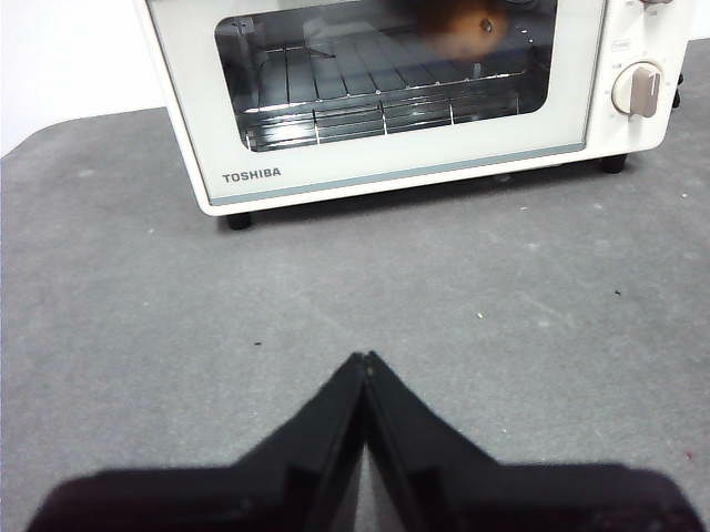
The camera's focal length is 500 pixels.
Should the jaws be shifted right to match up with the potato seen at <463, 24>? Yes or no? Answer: yes
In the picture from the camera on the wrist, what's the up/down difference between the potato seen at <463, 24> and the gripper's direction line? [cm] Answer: up by 10.4 cm
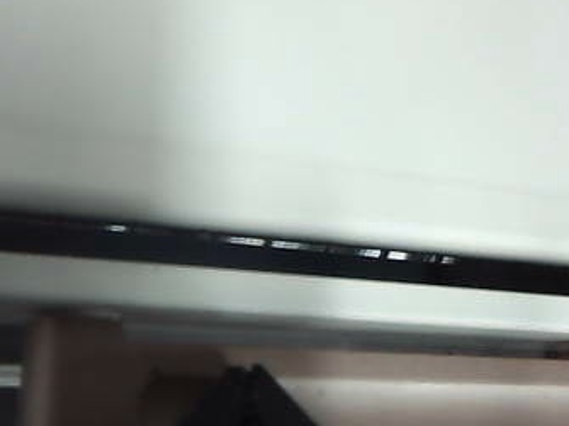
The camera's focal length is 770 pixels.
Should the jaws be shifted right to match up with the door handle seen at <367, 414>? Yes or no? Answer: yes
